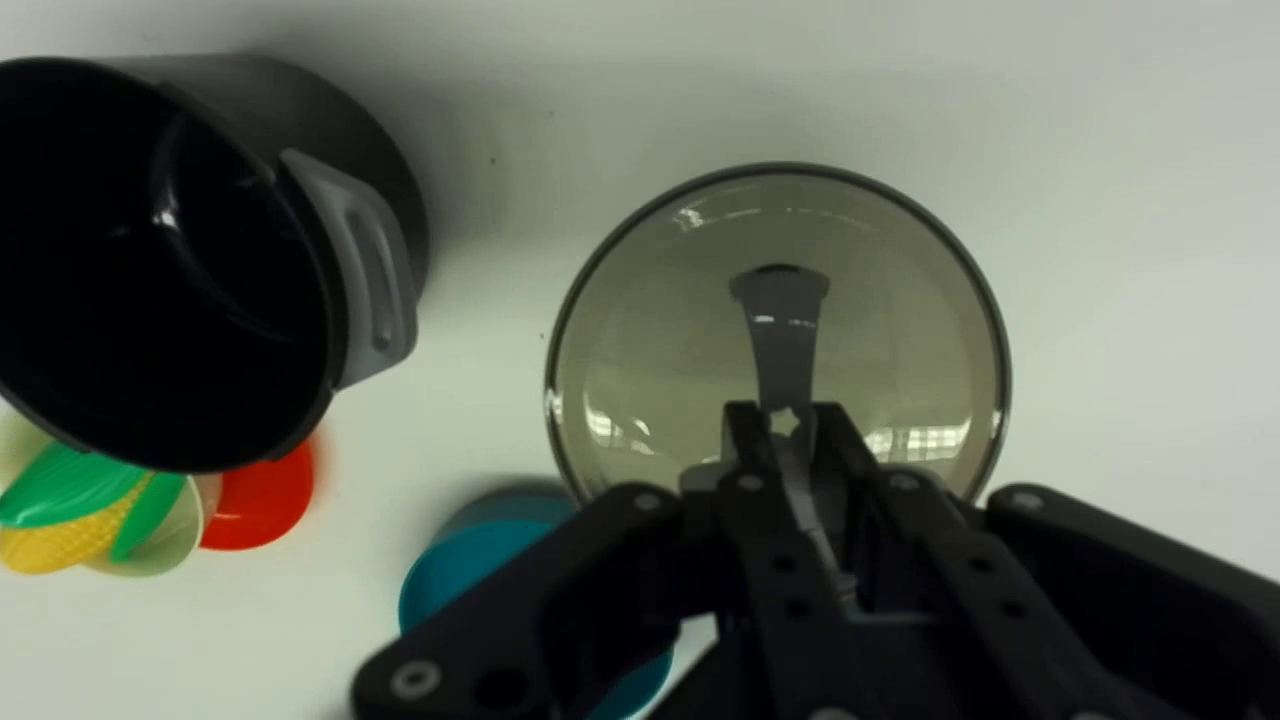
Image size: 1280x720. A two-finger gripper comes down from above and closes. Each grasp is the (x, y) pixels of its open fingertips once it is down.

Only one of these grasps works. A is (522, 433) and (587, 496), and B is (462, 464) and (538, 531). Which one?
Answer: B

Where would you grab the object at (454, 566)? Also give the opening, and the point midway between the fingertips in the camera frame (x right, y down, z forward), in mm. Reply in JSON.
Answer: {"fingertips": [[433, 481], [500, 557]], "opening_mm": 45, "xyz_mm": [-74, 66, 307]}

